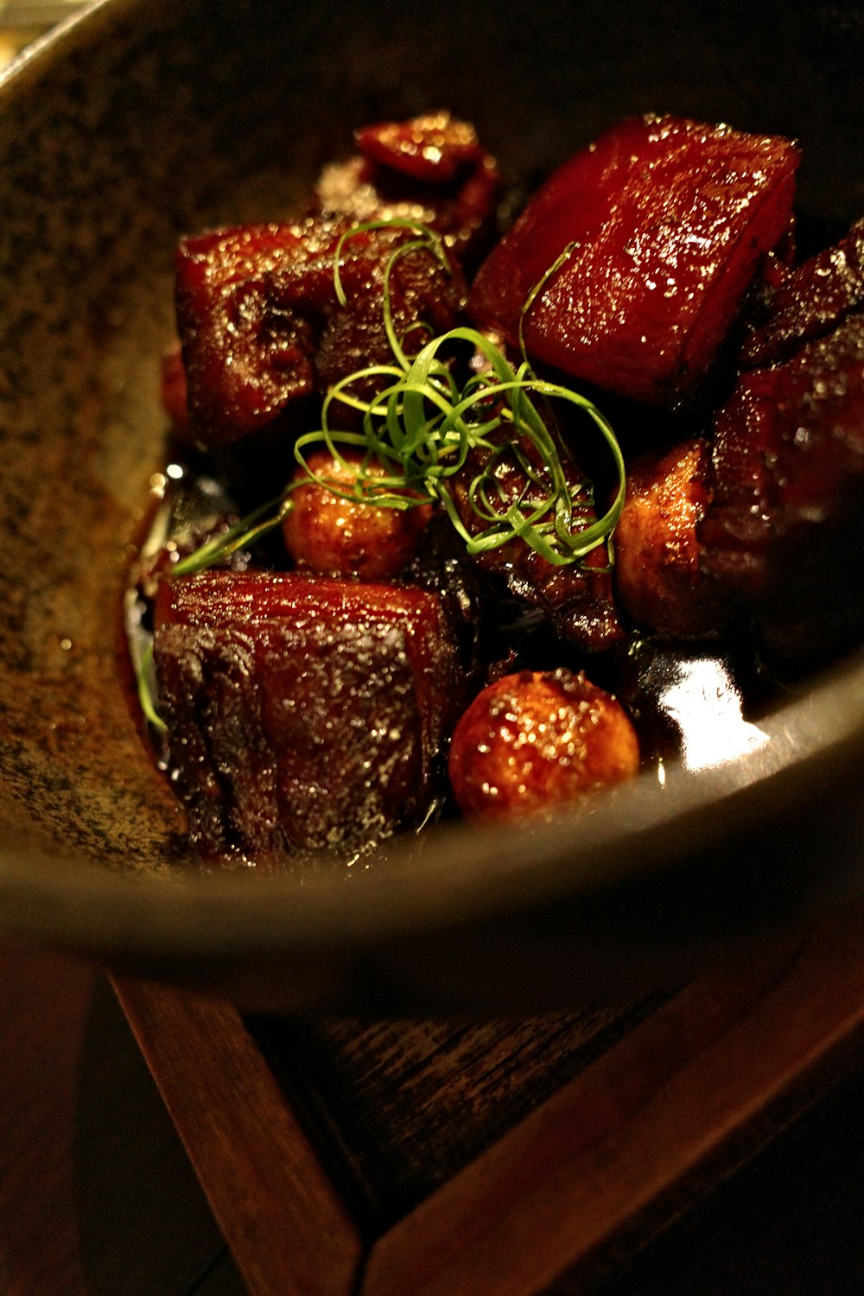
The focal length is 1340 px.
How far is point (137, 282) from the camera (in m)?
0.256
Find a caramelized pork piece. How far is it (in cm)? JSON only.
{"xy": [640, 253], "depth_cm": 20.0}
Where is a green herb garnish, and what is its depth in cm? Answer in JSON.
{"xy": [446, 440], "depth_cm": 21.2}
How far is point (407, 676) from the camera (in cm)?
19.4
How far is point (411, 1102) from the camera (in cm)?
18.5
